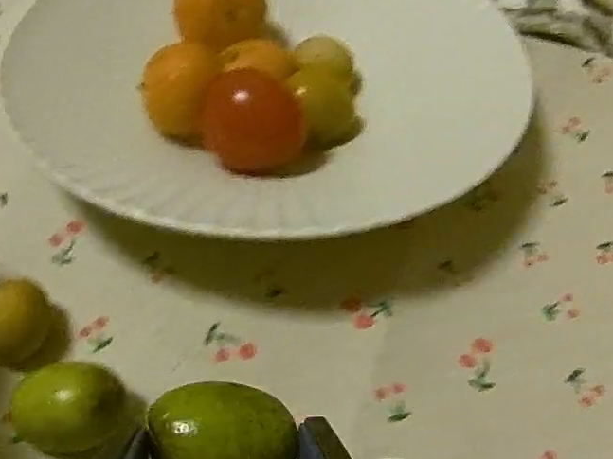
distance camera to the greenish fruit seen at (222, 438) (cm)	13
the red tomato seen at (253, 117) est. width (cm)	4
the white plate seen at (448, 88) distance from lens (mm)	271
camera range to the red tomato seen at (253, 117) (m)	0.24
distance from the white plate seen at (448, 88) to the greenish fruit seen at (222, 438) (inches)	8
